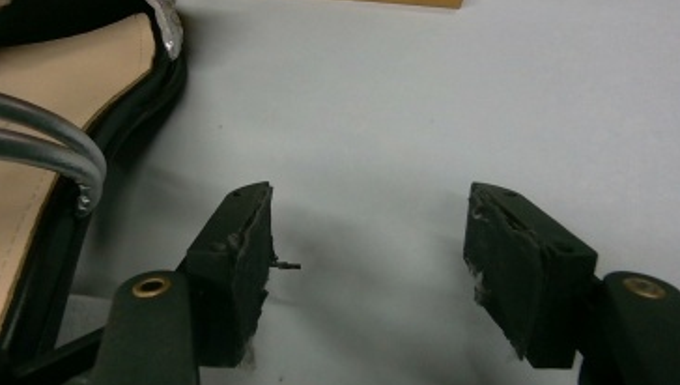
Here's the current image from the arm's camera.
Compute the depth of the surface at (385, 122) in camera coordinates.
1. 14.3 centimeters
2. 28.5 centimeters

1.

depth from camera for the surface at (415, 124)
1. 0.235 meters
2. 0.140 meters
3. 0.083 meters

2.

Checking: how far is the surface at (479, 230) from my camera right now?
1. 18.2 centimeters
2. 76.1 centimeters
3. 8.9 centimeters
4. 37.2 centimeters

3.

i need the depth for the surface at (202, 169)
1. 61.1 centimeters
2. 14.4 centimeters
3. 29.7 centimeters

2.

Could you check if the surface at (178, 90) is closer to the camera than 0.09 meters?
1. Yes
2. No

2.

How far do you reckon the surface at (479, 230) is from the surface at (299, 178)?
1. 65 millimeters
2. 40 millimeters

1.

